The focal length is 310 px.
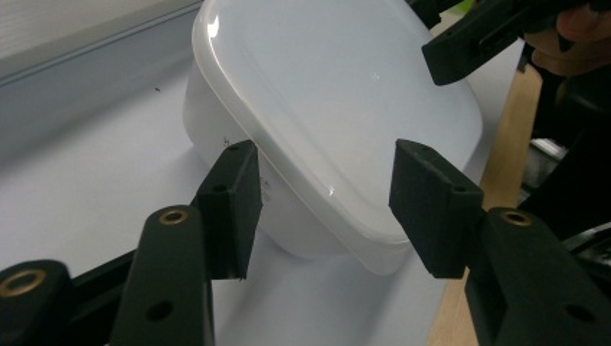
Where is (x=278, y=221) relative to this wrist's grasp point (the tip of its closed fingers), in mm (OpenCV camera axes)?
(-21, 13, 15)

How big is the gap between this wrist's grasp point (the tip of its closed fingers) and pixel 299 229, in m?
0.022

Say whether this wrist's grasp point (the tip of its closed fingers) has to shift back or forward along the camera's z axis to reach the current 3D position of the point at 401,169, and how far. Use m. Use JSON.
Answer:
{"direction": "back", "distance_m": 0.029}

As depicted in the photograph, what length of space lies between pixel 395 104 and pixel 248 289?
0.104 m

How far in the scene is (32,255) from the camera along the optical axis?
0.120m

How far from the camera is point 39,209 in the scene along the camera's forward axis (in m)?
0.129

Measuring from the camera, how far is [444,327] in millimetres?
163

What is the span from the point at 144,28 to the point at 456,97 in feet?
0.630

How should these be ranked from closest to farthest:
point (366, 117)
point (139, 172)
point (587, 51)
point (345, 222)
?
point (345, 222) → point (366, 117) → point (139, 172) → point (587, 51)

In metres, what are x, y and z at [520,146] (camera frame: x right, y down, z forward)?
(0.203, -0.024, 0.289)

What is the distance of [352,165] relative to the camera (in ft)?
0.351

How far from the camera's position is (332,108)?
0.114 m

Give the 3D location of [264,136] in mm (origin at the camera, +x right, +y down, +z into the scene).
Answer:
(-12, -11, 95)

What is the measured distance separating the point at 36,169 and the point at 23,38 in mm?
69

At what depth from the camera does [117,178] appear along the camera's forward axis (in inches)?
5.76

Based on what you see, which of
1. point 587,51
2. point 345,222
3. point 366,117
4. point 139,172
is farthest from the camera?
point 587,51

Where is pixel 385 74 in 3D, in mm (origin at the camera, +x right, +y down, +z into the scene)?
(37, -45, 142)

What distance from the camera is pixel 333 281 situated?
153 millimetres

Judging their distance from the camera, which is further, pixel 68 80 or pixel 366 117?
pixel 68 80

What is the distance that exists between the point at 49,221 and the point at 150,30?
0.134 m

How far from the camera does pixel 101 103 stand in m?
0.164

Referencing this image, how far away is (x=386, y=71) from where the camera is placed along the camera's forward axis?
0.143 meters

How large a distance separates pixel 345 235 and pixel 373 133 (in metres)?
0.044

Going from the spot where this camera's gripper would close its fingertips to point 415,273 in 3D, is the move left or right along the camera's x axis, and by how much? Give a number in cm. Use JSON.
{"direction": "right", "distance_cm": 5.1}

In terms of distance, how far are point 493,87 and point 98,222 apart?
346mm

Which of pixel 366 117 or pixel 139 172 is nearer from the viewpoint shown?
pixel 366 117
